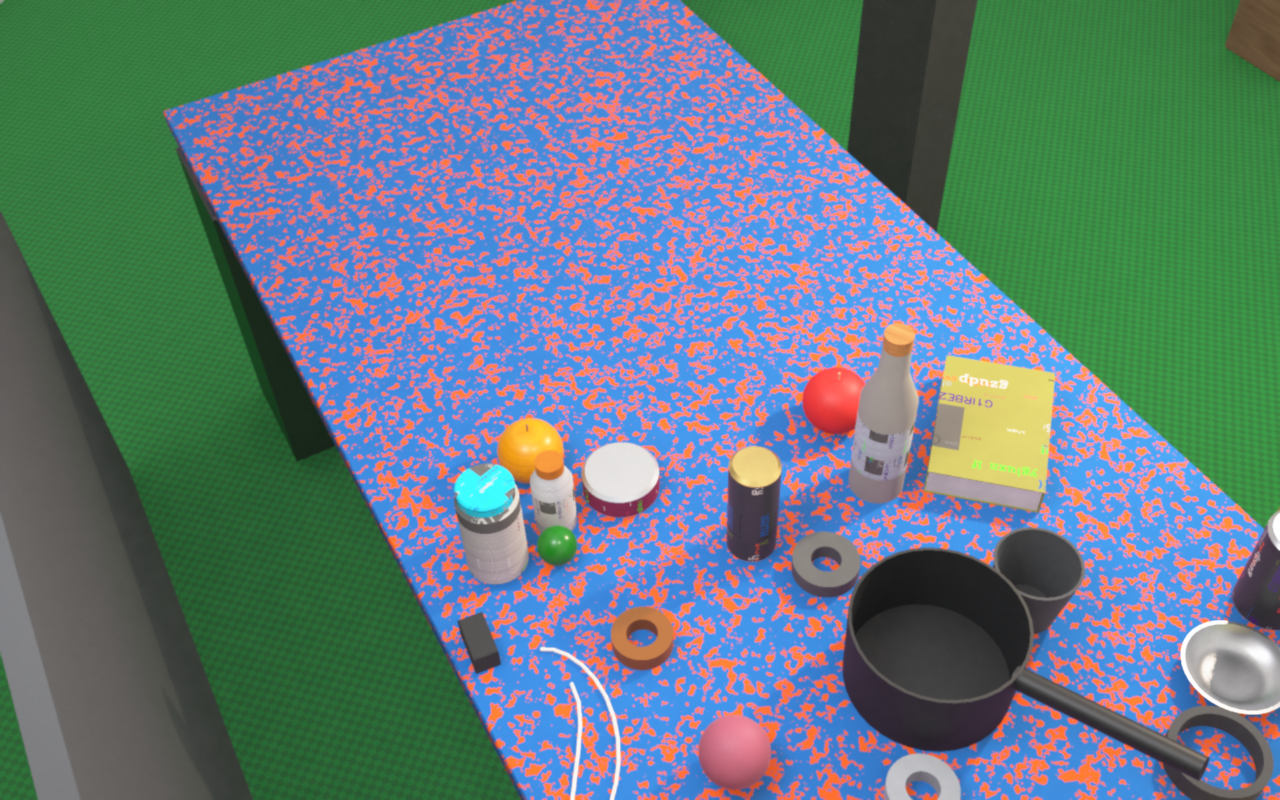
How far is the book at (992, 434) from the bowl at (1233, 666)?
A: 1.1 ft B: 0.5 ft C: 1.6 ft D: 0.8 ft
A
the depth at the jar at (491, 523)?
A: 4.3 ft B: 6.2 ft
A
Depth to the spot at (702, 7), please.
A: 7.0 ft B: 11.2 ft
B
Is the camera more than 2.1 ft away from the bowl at (1233, 666)?
A: Yes B: No
A
